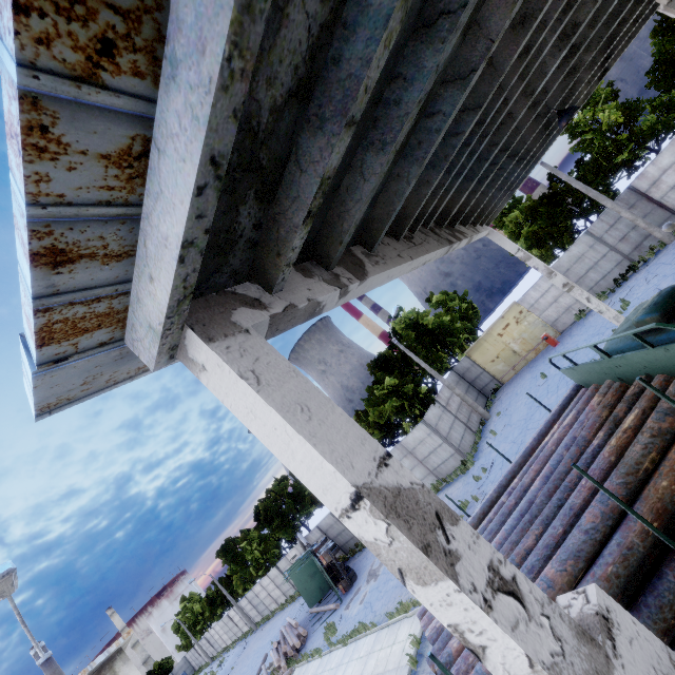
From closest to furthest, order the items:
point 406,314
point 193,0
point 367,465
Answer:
point 193,0, point 367,465, point 406,314

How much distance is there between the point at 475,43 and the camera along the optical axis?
11.1ft

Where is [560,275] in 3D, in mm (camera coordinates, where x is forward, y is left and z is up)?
(11969, -7911, 2188)

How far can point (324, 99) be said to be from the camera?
206 cm

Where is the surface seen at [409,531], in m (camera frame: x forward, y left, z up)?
(1.77, -0.38, -1.01)

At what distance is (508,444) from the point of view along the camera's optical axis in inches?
714

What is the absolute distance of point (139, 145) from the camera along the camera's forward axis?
4.63 feet

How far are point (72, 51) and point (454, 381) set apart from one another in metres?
29.2

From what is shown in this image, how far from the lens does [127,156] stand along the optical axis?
140 centimetres

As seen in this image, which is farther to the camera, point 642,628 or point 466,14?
point 466,14

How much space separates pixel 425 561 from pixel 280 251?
2187mm

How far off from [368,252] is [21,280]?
3.67 metres

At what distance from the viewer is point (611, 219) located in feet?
68.4

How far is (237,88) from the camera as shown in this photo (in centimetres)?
128

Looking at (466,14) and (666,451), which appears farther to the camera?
(666,451)

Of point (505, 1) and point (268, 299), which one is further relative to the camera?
point (505, 1)

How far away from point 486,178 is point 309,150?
7742mm

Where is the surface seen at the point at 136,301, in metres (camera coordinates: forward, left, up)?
(1.89, 1.13, 0.20)

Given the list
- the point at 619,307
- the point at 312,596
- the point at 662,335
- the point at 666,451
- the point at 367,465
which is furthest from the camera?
the point at 312,596

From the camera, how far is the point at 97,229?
151cm

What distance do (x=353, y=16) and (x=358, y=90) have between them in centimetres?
34

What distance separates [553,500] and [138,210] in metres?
6.43

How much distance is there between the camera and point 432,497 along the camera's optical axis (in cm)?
201
